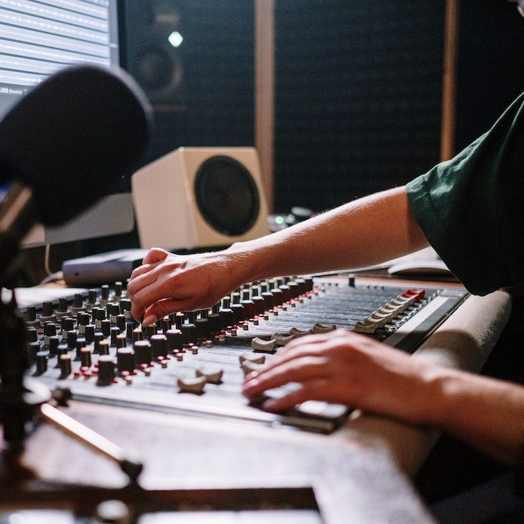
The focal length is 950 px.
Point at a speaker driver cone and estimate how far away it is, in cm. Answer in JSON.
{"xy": [226, 195], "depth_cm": 144.8}
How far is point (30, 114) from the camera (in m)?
0.550
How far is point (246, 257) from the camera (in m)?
0.881
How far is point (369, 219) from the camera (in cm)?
94.5
